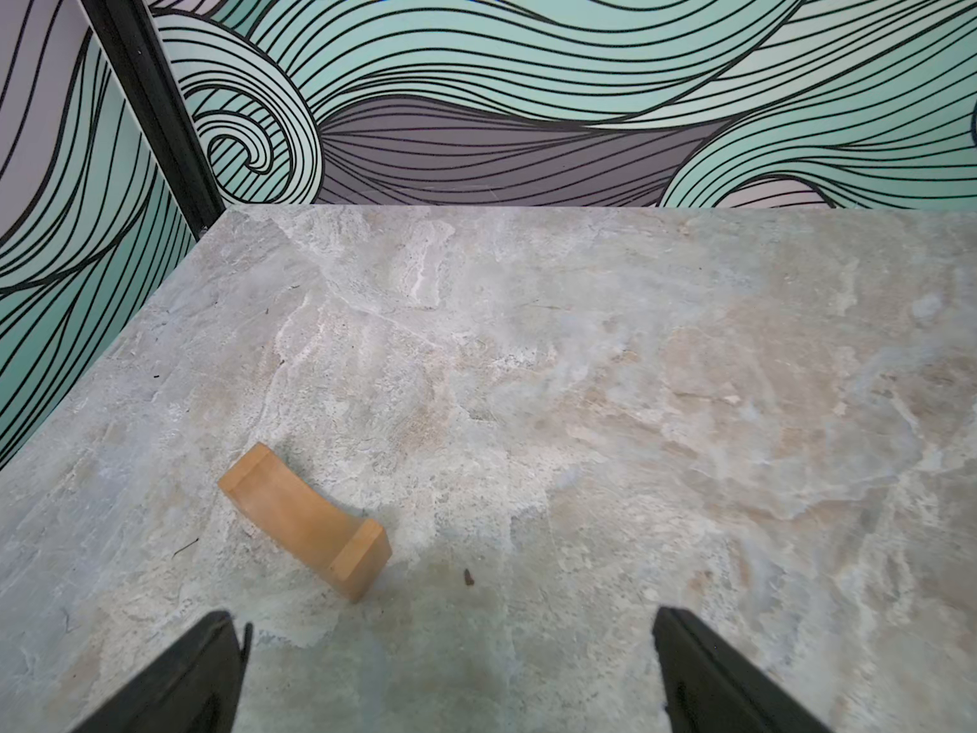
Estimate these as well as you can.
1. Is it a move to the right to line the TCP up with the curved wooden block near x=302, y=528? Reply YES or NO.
NO
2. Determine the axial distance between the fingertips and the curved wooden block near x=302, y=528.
7.7 centimetres
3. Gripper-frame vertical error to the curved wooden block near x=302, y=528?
4.5 centimetres down
